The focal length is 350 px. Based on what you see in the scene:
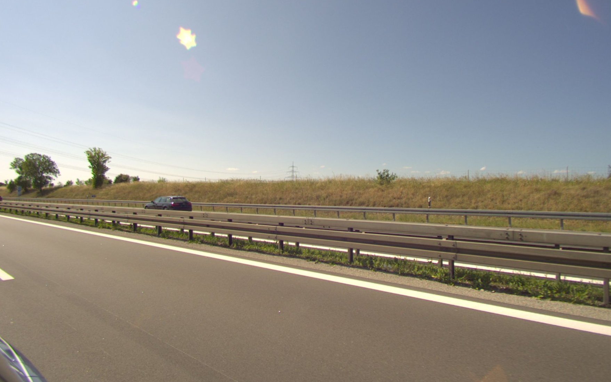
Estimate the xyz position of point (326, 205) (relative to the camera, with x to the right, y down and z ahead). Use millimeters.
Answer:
(1665, 1118, 27613)

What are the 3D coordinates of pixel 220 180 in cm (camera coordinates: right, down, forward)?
(-1062, -130, 4284)

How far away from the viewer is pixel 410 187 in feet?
84.7

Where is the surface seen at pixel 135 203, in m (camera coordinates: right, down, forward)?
(-20.79, 1.43, 41.94)

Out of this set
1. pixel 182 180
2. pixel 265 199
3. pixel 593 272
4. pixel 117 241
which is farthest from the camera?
pixel 182 180

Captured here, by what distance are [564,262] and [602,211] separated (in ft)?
55.3

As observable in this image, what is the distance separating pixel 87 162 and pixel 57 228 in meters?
58.0

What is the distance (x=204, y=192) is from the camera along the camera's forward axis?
40641mm

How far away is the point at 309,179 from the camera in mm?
34914

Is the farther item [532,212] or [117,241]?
[532,212]

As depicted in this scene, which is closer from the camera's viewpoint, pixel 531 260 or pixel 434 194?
pixel 531 260

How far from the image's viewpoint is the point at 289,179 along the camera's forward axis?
35.5 metres

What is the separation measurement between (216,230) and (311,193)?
2128cm

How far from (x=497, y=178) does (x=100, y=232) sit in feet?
79.6

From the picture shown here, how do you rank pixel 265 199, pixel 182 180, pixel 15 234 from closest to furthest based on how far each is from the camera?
pixel 15 234 → pixel 265 199 → pixel 182 180

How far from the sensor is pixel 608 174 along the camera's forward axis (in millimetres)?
21119

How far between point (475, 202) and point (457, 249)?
17.7m

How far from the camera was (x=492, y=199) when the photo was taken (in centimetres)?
2130

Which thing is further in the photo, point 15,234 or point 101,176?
point 101,176

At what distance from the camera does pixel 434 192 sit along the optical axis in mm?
24089

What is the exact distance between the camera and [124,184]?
63.5 m

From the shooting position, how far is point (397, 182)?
98.4ft

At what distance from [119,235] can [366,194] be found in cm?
1864
